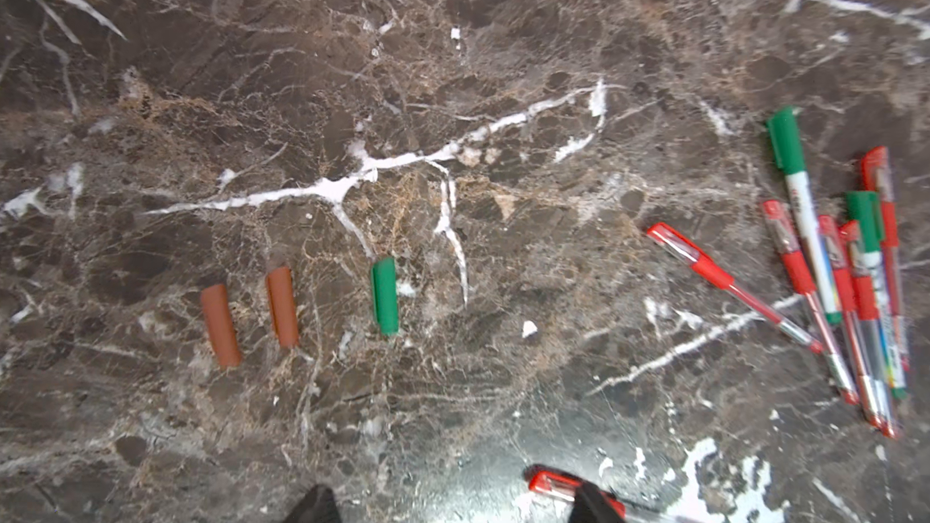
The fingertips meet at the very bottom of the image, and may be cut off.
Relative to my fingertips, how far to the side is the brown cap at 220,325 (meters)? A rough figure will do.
Left: 0.12 m.
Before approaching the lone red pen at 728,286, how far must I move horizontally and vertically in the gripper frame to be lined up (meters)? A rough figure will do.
Right: 0.19 m, down: 0.03 m.
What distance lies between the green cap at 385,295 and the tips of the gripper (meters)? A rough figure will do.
0.14 m.
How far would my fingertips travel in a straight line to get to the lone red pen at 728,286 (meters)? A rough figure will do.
0.25 m.
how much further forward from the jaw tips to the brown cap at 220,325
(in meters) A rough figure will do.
0.12 m.
